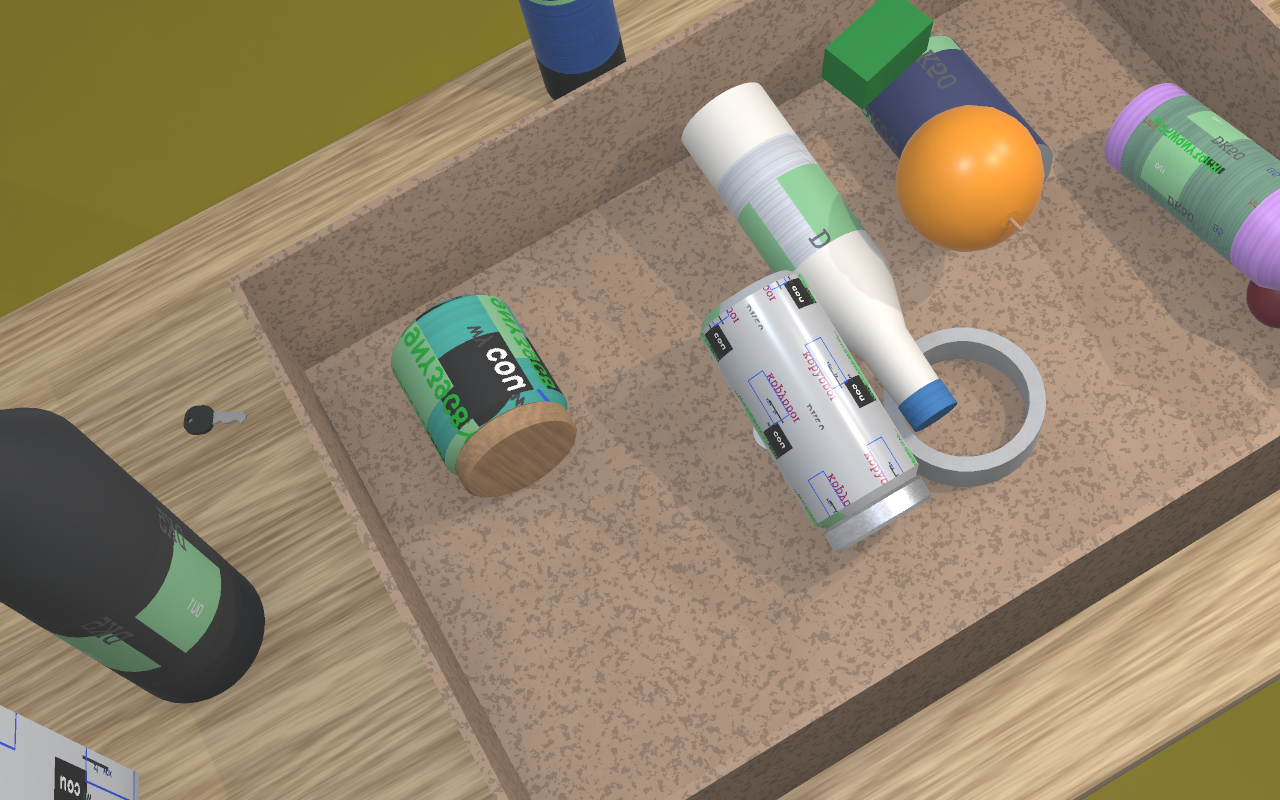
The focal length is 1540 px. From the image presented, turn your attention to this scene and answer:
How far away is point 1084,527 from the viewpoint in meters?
0.89

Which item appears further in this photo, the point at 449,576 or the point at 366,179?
the point at 366,179

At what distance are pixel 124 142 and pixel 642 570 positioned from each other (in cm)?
132.4

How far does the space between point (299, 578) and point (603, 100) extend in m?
0.35

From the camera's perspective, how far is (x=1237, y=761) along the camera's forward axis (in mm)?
1471

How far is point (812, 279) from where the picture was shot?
90.0cm

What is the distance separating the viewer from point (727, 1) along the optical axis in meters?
1.09

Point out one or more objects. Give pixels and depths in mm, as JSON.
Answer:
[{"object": "key", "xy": [209, 419], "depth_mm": 1001}, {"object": "block", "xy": [876, 49], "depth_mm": 926}]

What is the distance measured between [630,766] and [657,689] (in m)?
0.05

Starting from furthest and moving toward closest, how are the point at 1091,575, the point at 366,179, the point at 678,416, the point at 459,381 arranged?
the point at 366,179 → the point at 678,416 → the point at 459,381 → the point at 1091,575

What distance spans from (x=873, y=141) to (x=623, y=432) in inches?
10.36

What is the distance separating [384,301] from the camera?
991 mm

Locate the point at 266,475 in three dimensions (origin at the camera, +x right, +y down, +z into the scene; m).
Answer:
(-0.239, 0.048, 0.981)

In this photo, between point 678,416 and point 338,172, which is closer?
point 678,416

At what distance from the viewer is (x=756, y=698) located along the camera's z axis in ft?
2.87

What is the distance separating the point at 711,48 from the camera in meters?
0.96

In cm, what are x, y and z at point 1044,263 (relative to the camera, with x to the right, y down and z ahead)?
(25.5, -8.6, 96.9)

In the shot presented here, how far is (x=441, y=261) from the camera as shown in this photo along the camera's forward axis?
3.244ft
